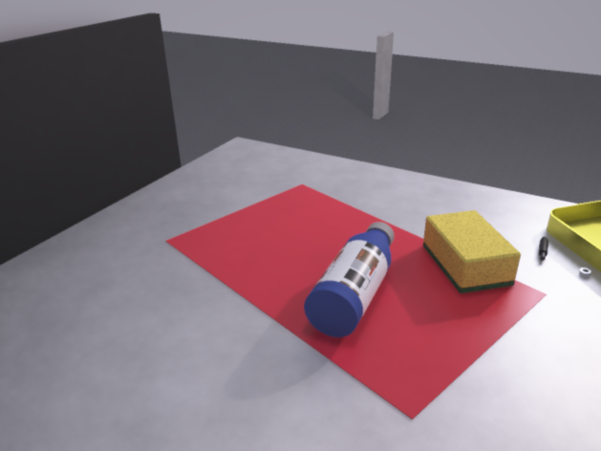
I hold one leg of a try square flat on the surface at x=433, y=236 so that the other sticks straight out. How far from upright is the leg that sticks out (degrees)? 90
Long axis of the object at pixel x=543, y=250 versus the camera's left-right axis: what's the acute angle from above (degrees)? 66
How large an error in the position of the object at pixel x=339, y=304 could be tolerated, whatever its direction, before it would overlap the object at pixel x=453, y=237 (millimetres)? 40
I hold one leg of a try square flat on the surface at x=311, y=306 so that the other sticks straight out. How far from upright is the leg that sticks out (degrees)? 90
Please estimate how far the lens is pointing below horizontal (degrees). 30
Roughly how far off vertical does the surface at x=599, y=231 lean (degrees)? 90
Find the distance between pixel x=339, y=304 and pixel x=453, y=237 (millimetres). 161
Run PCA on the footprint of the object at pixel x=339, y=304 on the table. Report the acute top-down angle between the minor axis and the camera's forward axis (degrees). 65
